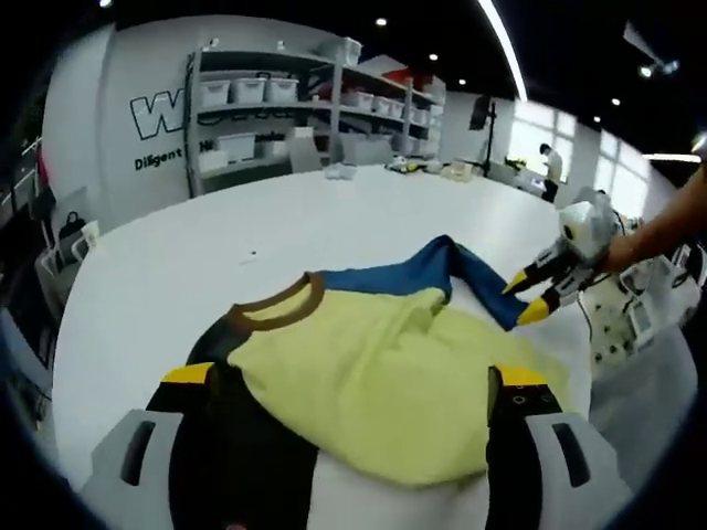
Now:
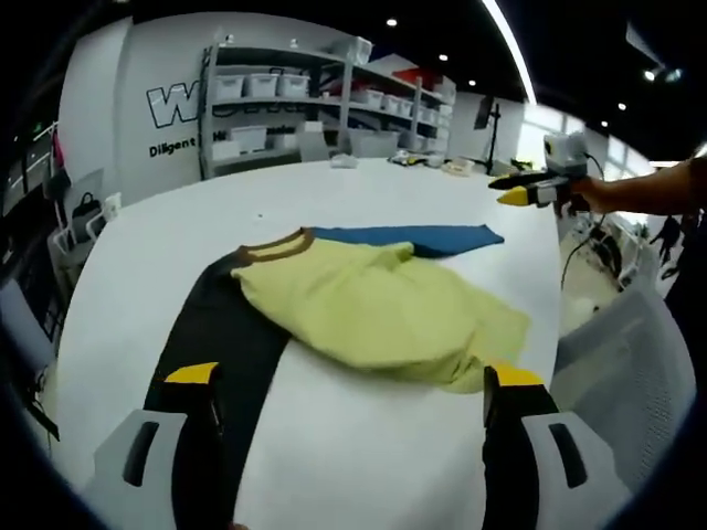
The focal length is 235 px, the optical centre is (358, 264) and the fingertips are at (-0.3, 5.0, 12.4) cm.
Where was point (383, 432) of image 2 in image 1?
out of view
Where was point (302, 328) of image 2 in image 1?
[335, 442]
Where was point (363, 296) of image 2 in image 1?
[402, 379]
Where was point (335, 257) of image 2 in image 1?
[354, 317]
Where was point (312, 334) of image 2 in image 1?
[349, 451]
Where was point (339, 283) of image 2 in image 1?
[369, 360]
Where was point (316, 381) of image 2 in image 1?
[361, 506]
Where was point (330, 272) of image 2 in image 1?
[354, 347]
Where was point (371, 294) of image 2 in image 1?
[410, 374]
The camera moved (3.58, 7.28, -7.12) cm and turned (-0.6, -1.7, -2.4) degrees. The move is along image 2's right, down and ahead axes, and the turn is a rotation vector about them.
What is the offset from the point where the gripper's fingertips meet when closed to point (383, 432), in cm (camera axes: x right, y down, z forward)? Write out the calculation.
In image 1: out of view, so can't triangulate
Depth ≈ 15.2 cm
Right of the camera ≈ 2.1 cm
Down from the camera ≈ 13.4 cm
Offset = (right, down, depth) - fingertips = (2.1, 13.4, 15.2) - (-0.3, 5.0, 12.4) = (2.4, 8.4, 2.8) cm
Is that point where the fingertips would close? no
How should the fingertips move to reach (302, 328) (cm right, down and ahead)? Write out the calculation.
In image 1: (335, 442)
Lens distortion: too large to triangulate
Depth ≈ 20.5 cm
Right of the camera ≈ -5.1 cm
Down from the camera ≈ 5.8 cm
Offset = (right, down, depth) - fingertips = (-5.1, 5.8, 20.5) - (-0.3, 5.0, 12.4) = (-4.8, 0.8, 8.1) cm
Is that point where the fingertips would close? no
